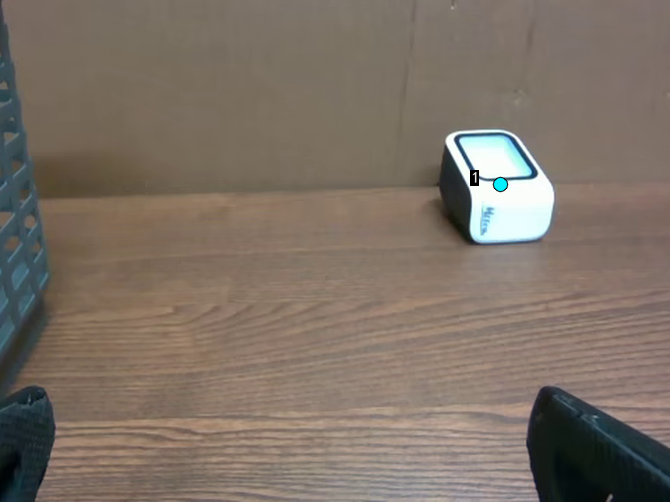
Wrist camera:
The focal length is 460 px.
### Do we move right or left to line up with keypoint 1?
Pretty sure it's right.

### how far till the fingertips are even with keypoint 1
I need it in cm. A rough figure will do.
Roughly 38 centimeters ahead of the tips.

